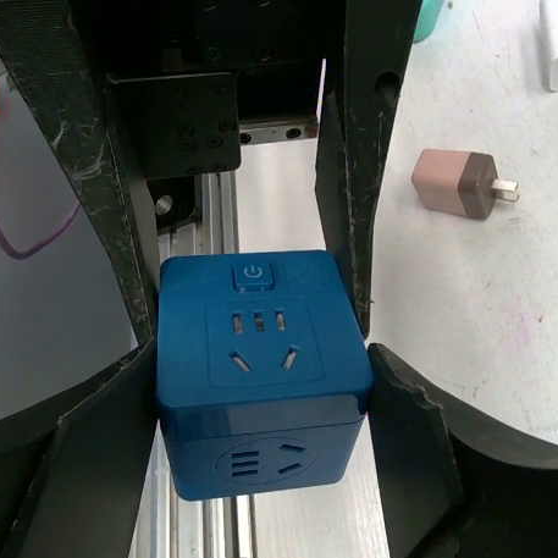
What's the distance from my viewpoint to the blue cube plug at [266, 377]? Around 0.127 m.
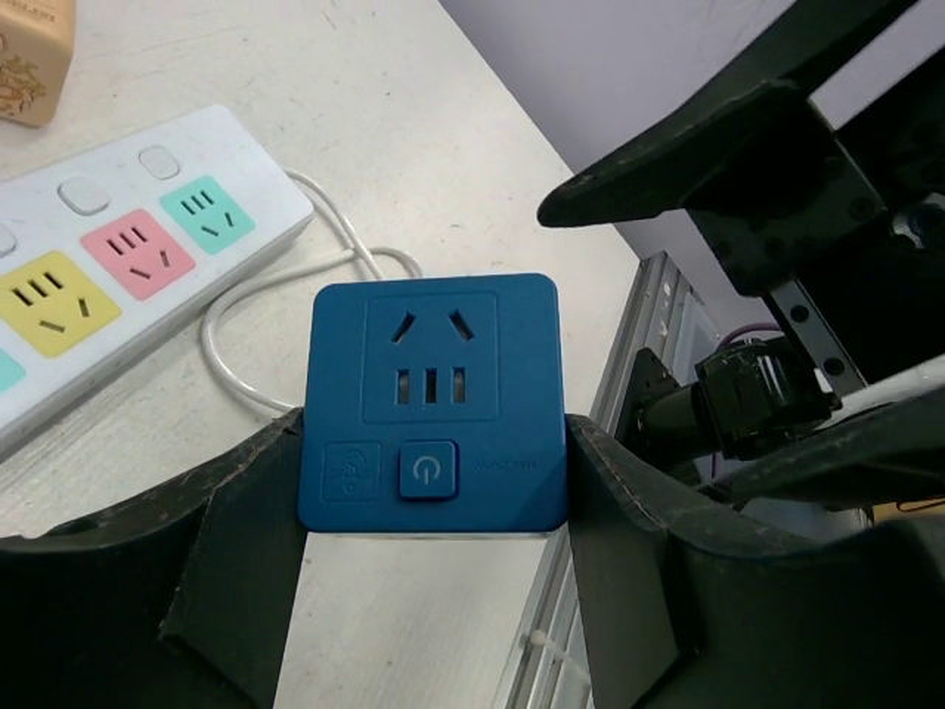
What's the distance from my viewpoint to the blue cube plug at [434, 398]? Around 0.130 m.
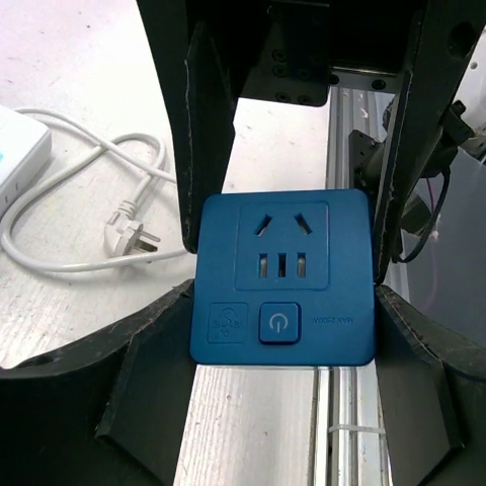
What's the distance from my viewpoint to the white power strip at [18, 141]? Around 0.278 m.
